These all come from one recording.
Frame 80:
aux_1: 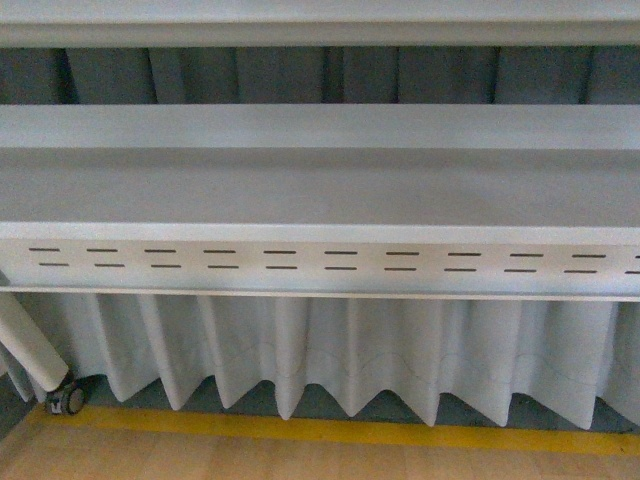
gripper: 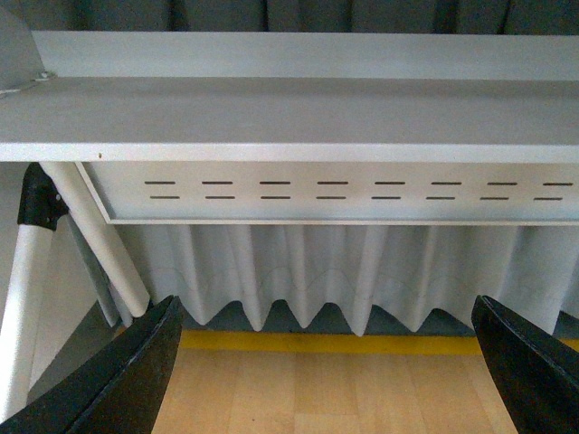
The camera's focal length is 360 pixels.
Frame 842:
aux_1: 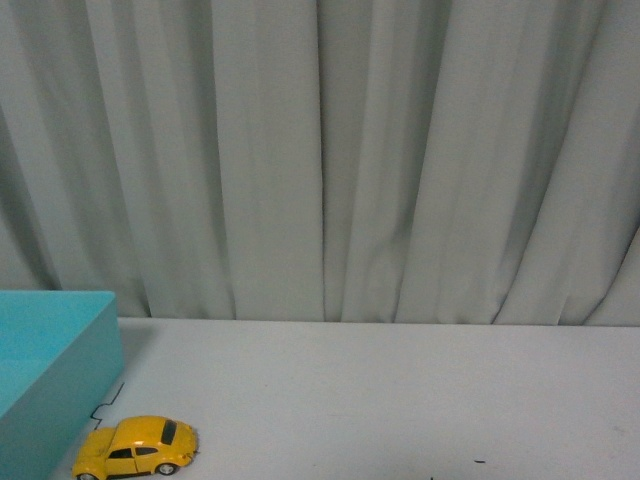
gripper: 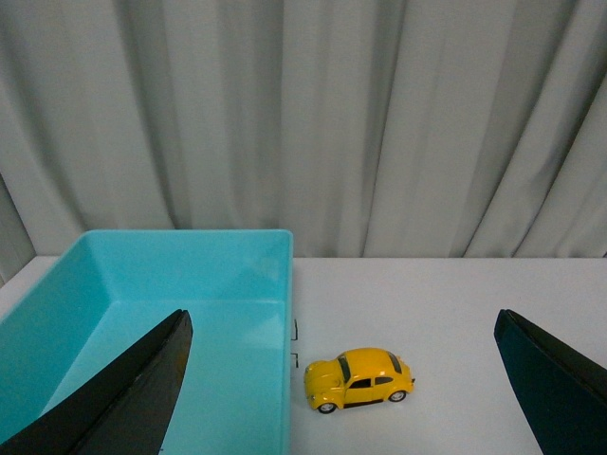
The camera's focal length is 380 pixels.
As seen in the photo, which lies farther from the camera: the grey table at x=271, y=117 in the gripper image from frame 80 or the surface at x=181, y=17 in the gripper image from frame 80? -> the surface at x=181, y=17 in the gripper image from frame 80
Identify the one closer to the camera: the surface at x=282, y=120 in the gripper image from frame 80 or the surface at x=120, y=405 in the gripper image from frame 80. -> the surface at x=120, y=405 in the gripper image from frame 80
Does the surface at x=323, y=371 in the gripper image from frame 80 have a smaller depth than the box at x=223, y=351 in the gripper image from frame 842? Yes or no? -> no
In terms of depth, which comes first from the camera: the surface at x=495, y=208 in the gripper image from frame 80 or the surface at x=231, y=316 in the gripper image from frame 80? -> the surface at x=495, y=208 in the gripper image from frame 80
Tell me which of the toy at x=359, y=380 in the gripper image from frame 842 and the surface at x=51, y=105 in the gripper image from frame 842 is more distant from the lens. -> the surface at x=51, y=105 in the gripper image from frame 842
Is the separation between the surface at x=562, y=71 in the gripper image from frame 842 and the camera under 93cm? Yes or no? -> yes
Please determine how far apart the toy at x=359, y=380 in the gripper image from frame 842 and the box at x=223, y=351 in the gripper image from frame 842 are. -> about 16cm
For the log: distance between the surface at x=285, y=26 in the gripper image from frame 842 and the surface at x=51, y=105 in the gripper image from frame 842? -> about 29cm
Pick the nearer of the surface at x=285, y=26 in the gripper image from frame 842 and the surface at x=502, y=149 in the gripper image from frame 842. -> the surface at x=285, y=26 in the gripper image from frame 842
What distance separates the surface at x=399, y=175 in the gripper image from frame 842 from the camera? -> about 48cm
